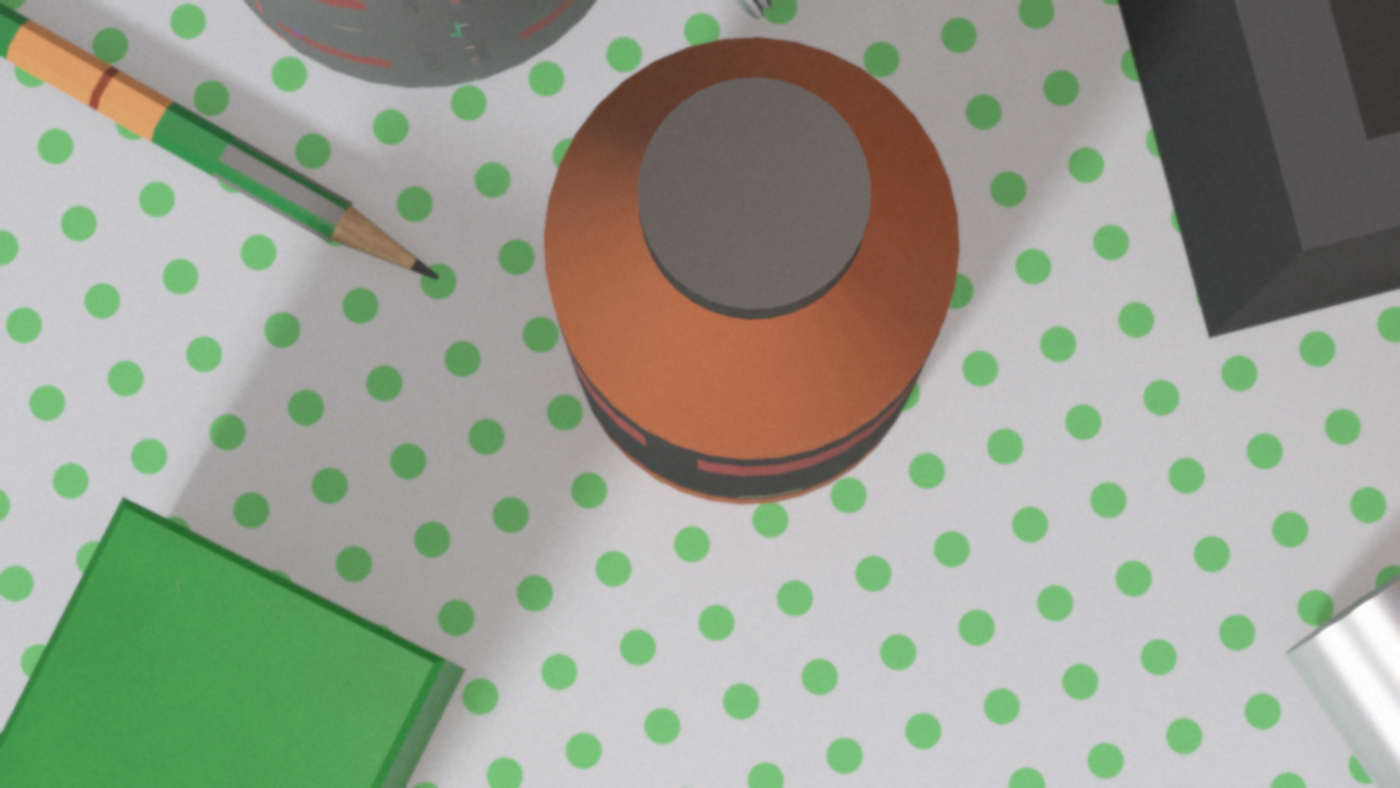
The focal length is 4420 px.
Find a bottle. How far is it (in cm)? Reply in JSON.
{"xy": [750, 265], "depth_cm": 56.7}
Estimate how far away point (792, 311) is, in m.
0.578
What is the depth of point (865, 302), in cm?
59.7
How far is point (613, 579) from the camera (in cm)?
73.3
